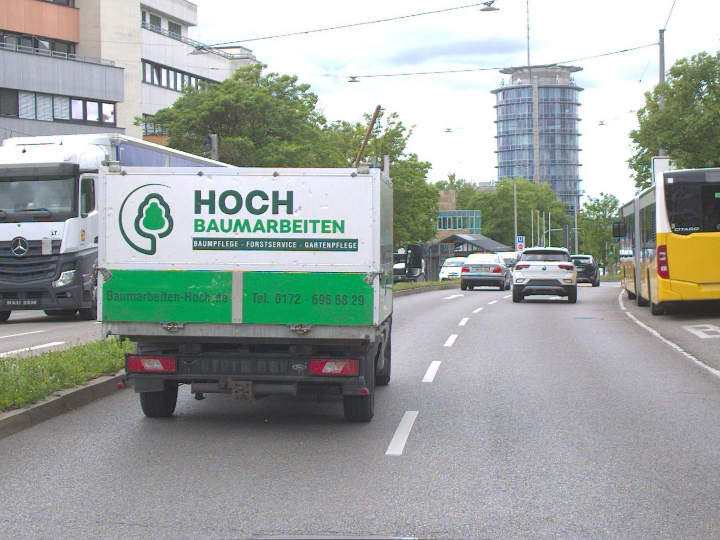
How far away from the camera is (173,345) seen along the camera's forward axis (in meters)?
11.5

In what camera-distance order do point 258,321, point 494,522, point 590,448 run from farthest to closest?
point 590,448
point 258,321
point 494,522

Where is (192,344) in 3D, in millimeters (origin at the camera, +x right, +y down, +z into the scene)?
(-1226, 545, 11297)

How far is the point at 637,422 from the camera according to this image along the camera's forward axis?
13.6 metres

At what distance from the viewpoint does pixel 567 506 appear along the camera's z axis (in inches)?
363

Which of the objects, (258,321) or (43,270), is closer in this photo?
(258,321)

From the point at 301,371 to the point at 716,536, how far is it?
4.00 meters

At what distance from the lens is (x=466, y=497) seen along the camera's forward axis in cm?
951

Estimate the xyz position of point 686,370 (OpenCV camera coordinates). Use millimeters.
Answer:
(4062, 1242, 19264)

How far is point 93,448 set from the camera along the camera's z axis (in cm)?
1120

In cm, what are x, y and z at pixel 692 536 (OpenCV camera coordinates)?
(179, 142, 834)

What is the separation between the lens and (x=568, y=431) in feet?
42.3

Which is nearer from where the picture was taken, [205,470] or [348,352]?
[205,470]

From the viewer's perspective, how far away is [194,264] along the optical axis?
11256 millimetres

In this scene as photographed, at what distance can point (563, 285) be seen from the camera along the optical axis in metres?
42.0

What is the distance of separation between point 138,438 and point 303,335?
66.2 inches

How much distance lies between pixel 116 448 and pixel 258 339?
4.33ft

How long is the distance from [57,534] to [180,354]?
12.0ft

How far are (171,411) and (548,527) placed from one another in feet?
17.0

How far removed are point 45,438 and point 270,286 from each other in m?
2.21

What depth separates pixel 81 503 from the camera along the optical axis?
904 centimetres

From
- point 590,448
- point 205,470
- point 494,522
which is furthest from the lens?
point 590,448

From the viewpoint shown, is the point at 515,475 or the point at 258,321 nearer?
the point at 515,475
